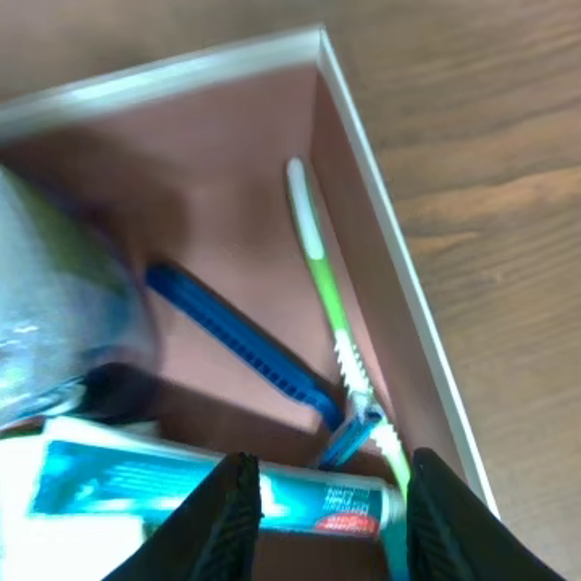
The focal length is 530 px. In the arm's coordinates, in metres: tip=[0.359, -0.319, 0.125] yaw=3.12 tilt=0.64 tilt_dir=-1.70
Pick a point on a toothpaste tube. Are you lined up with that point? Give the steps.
Toothpaste tube: at (113, 475)
Spot straight below the gripper: (293, 427)
Error right in the image ~ -0.062 m
Error up in the image ~ -0.014 m
Image right, in the arm's axes = (cos(yaw), sin(yaw)) = (cos(3.12), sin(3.12)) = (-1.000, 0.022)
Image up, in the arm's axes = (-sin(yaw), cos(yaw)) = (-0.022, -1.000)
Move = error right * image right + error up * image up = -0.062 * (-1.000, 0.022) + (-0.014) * (-0.022, -1.000) = (0.062, 0.013) m
Goal = tip + move = (0.359, -0.319) + (0.062, 0.013) = (0.421, -0.306) m
Distance to move = sqrt(0.062**2 + 0.013**2) = 0.063 m
Lined up (within 0.02 m)? 0.063 >= 0.02, so no
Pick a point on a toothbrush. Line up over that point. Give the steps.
Toothbrush: at (351, 362)
Spot straight below the gripper: (293, 427)
Error right in the image ~ 0.022 m
Error up in the image ~ 0.026 m
Image right, in the arm's axes = (cos(yaw), sin(yaw)) = (cos(3.12), sin(3.12)) = (-1.000, 0.022)
Image up, in the arm's axes = (-sin(yaw), cos(yaw)) = (-0.022, -1.000)
Move = error right * image right + error up * image up = 0.022 * (-1.000, 0.022) + 0.026 * (-0.022, -1.000) = (-0.023, -0.026) m
Goal = tip + move = (0.359, -0.319) + (-0.023, -0.026) = (0.336, -0.345) m
Distance to move = sqrt((-0.023)**2 + (-0.026)**2) = 0.035 m
Lined up already (within 0.02 m)? 0.035 >= 0.02, so no
